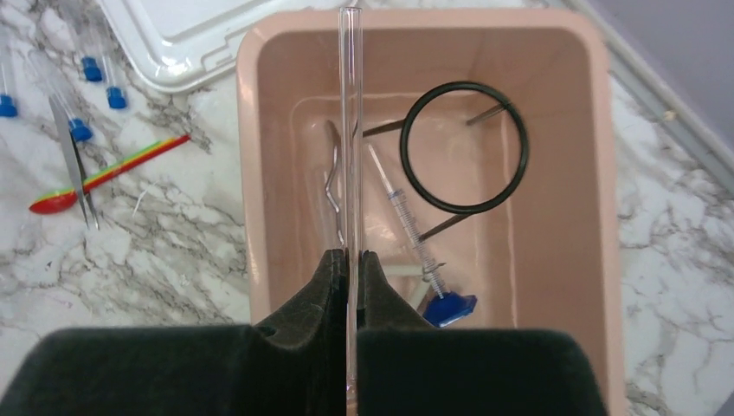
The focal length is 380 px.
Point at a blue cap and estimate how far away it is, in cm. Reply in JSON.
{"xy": [447, 309], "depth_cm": 32.0}
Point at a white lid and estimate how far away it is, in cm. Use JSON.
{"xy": [179, 35], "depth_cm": 32.1}
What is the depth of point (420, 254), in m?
0.338
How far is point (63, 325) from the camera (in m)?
0.328
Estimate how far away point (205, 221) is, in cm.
33.8
